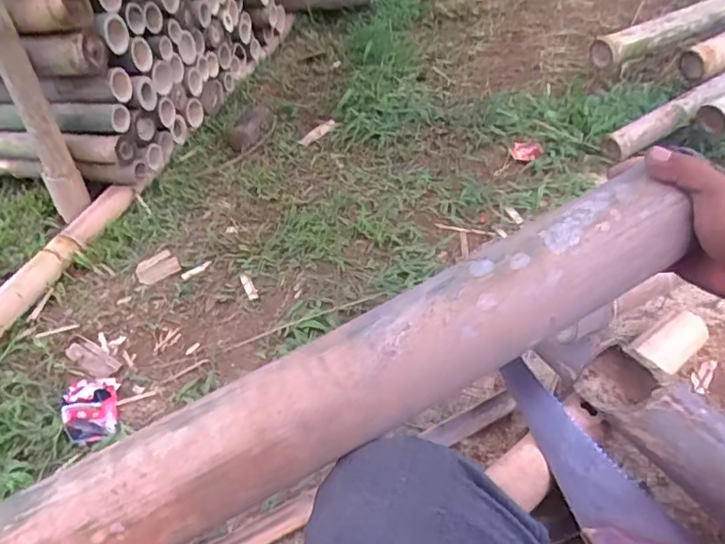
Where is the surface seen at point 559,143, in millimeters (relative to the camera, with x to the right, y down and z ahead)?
(512, -333, 1500)

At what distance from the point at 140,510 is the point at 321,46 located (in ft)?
6.589

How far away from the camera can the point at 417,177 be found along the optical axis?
55.23 inches

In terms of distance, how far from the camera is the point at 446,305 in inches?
16.49

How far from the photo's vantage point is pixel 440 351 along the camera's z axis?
406 millimetres

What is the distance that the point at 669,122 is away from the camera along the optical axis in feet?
4.751

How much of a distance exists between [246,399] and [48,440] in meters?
0.638

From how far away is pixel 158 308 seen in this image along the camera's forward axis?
111.3cm

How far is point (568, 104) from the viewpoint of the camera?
163.8cm

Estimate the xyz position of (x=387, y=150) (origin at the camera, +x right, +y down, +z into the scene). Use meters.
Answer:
(0.066, -0.323, 1.531)

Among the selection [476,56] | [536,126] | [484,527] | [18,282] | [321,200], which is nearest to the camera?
[484,527]

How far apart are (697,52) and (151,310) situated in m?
1.558

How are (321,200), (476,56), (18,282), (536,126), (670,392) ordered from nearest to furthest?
(670,392) → (18,282) → (321,200) → (536,126) → (476,56)

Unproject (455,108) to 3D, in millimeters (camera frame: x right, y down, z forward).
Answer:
(269, -474, 1676)

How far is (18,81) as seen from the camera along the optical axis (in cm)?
122.5

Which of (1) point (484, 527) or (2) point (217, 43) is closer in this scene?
(1) point (484, 527)

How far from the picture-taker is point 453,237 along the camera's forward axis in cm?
121.9

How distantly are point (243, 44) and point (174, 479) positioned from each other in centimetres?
169.9

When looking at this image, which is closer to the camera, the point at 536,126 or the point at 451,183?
the point at 451,183

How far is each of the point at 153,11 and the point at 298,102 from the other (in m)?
0.534

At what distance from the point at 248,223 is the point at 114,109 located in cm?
39.2

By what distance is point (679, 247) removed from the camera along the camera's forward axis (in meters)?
0.450

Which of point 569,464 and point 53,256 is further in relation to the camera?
point 53,256
